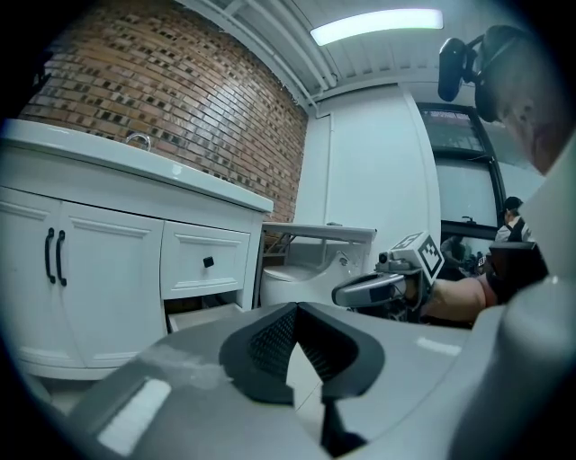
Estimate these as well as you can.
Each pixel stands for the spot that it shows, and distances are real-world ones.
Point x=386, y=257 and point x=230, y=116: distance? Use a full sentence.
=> Between point x=386, y=257 and point x=230, y=116, the distance is 123.7 centimetres.
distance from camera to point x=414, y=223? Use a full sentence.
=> The distance from the camera to point x=414, y=223 comes out to 86.2 centimetres.
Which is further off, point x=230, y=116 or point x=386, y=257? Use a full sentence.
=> For point x=230, y=116 versus point x=386, y=257, the deeper object is point x=230, y=116.
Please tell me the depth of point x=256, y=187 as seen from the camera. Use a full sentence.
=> The distance from the camera to point x=256, y=187 comes out to 105.8 centimetres.
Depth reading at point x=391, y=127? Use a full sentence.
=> The depth of point x=391, y=127 is 100.2 centimetres.
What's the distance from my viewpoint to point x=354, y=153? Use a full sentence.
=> From the look of it, point x=354, y=153 is 121.2 centimetres from the camera.
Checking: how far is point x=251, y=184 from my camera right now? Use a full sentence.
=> From the lens, point x=251, y=184 is about 101.4 centimetres away.
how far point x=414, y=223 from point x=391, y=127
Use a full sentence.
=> The real-world distance between point x=414, y=223 and point x=391, y=127 is approximately 103.5 centimetres.
